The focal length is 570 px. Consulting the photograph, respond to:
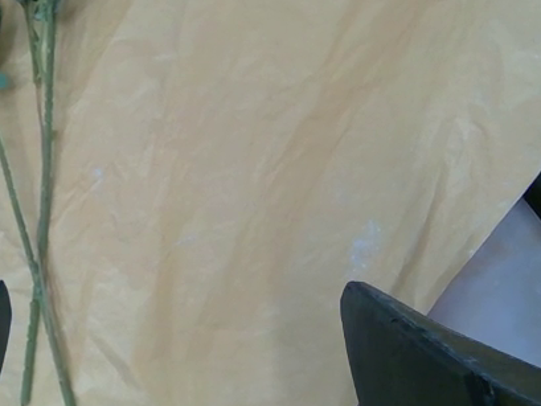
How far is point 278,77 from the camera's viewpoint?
1.099ft

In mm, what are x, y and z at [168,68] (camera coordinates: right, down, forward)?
(-68, -89, 373)

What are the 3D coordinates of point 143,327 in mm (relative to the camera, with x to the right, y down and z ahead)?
(-72, 71, 316)

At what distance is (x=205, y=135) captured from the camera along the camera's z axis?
0.341 metres

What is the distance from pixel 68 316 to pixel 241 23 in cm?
21.3

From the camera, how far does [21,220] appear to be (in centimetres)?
37.7

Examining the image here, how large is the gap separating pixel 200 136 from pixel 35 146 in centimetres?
14.4

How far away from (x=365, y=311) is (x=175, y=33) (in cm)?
29.6

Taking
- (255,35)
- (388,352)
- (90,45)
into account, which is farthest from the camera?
(90,45)

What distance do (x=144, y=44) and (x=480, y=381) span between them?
35.0cm

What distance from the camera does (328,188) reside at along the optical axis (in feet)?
0.897

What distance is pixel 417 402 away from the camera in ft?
0.348

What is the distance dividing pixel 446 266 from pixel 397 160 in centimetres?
5.0

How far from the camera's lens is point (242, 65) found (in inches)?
13.74

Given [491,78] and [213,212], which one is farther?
[213,212]

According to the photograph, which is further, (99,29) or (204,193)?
(99,29)

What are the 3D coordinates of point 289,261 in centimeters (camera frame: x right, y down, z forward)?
(0.8, 2.7, 27.3)

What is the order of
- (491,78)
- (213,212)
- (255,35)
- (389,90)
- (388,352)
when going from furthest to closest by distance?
(255,35)
(213,212)
(389,90)
(491,78)
(388,352)

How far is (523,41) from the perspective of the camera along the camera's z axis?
0.248 m

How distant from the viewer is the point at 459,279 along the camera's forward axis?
269 mm

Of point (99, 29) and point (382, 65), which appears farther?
point (99, 29)

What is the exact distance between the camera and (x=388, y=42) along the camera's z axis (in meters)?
0.292

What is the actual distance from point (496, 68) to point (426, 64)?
0.096 feet
